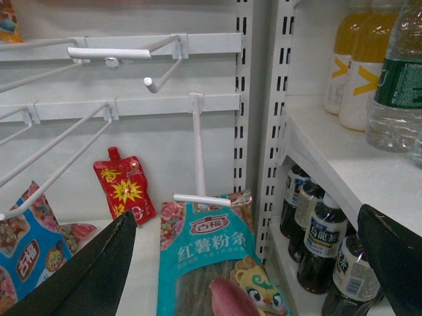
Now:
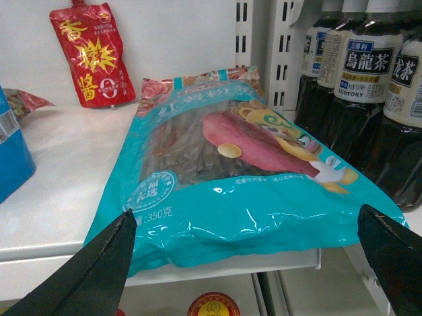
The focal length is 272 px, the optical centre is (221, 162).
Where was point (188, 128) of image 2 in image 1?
[201, 289]
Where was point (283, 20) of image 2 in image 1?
[270, 158]
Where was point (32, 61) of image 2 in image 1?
[78, 193]
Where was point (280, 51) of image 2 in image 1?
[269, 177]
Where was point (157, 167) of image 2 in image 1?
out of view
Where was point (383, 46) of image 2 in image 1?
[333, 230]
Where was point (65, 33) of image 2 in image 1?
[104, 176]
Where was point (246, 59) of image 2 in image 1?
[242, 181]
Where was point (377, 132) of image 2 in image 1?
[329, 286]
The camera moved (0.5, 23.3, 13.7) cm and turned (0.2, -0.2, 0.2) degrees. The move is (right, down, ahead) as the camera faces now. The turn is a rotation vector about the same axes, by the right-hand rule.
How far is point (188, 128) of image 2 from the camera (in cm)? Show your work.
Match in image 1: (201, 289)
Lens distortion: small
With the camera's turn undone = (201, 289) rotated by (-0.2, 0.2, -0.2) degrees = (202, 290)
Shift in y = 290 − 128 = 162 px
Pixels from centre = 290 − 162 = 128 px
Depth = (focal length × move down − pixels from centre × move ahead) / shift = (272 × 23.3 − 128 × 13.7) / 162 = (6337.6 − 1753.6) / 162 = 4584 / 162 = 28.3 cm
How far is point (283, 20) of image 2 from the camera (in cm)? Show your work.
Match in image 1: (270, 158)
Lens distortion: small
With the camera's turn undone = (270, 158) rotated by (-0.2, 0.2, -0.2) degrees = (271, 159)
Shift in y = 159 − 20 = 139 px
Pixels from centre = 159 − 162 = -3 px
Depth = (focal length × move down − pixels from centre × move ahead) / shift = (272 × 23.3 − (-3) × 13.7) / 139 = (6337.6 − (-41.1)) / 139 = 6378.7 / 139 = 45.9 cm
